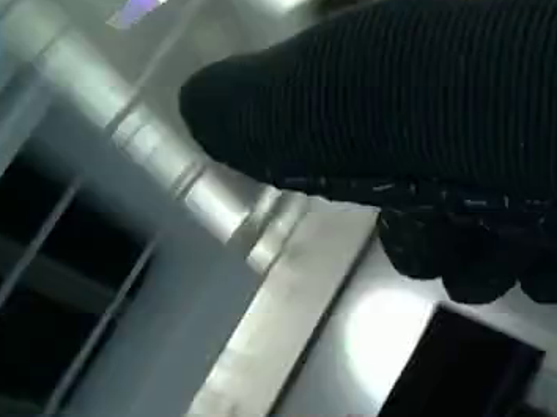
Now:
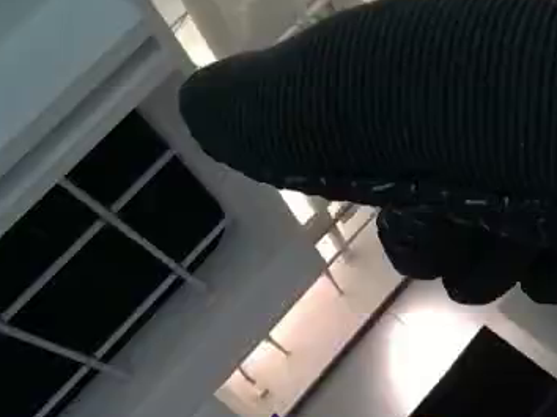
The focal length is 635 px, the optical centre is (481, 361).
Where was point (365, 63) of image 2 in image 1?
on the gripper
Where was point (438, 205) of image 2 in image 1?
on the gripper
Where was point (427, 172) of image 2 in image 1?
on the gripper
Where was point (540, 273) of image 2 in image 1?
on the gripper
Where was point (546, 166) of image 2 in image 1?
on the gripper
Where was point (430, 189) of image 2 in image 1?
on the gripper
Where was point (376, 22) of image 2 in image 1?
on the gripper
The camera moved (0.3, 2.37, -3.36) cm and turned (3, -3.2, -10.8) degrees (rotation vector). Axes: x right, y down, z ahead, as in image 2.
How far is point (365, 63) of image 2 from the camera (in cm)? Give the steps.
Match in image 1: it moves with the camera, so can't triangulate
Estimated depth ≈ 7.1 cm
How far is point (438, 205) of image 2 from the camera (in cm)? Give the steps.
Match in image 1: it moves with the camera, so can't triangulate
Estimated depth ≈ 7.6 cm
